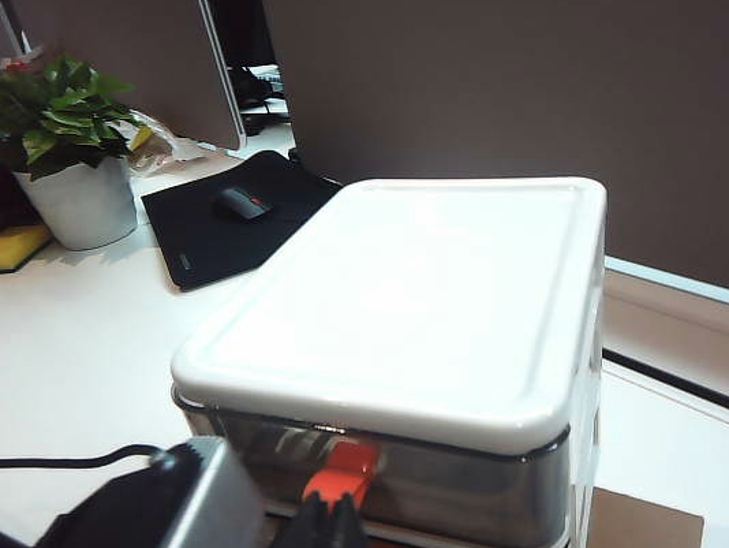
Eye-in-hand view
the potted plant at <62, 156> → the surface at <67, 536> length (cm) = 81.6
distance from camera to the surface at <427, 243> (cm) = 25.5
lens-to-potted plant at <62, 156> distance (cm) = 85.5
